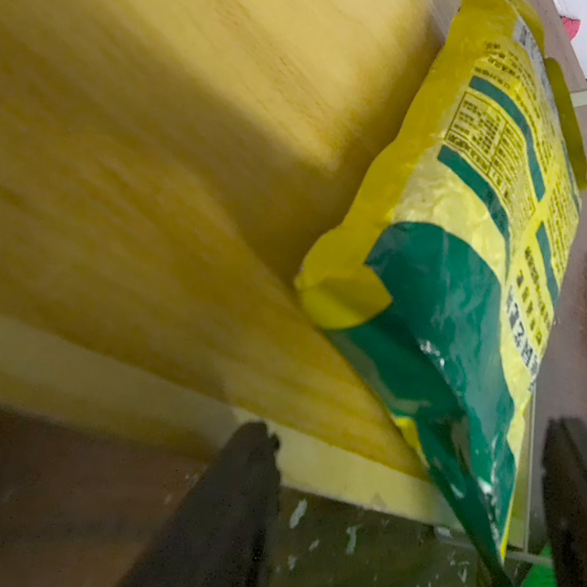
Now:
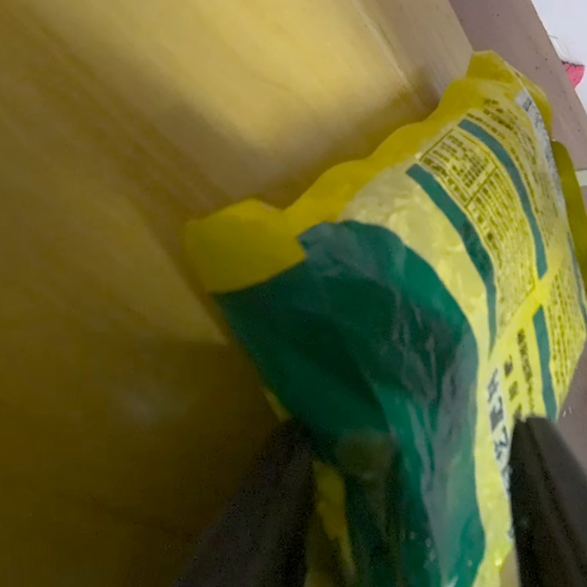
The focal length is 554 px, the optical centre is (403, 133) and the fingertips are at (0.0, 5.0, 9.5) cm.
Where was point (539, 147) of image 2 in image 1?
[536, 76]
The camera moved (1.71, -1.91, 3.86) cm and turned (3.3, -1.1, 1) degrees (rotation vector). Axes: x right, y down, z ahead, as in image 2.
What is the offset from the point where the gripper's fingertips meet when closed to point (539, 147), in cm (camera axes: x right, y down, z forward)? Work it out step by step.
Same point in image 1: (536, 76)
Lens distortion: small, but non-square pixels can throw off triangulation
Depth ≈ 16.2 cm
Right of the camera = (x - centre x) · depth / focal length = (539 - 403) · 16.2 / 554 = 4.0 cm
Down from the camera = (y - centre y) · depth / focal length = (147 - 133) · 16.2 / 554 = 0.4 cm
Offset = (right, down, depth) - fingertips = (4.0, 0.4, 16.2) - (0.0, 5.0, 9.5) = (4.0, -4.6, 6.7) cm
Would the fingertips close on that exact spot? no
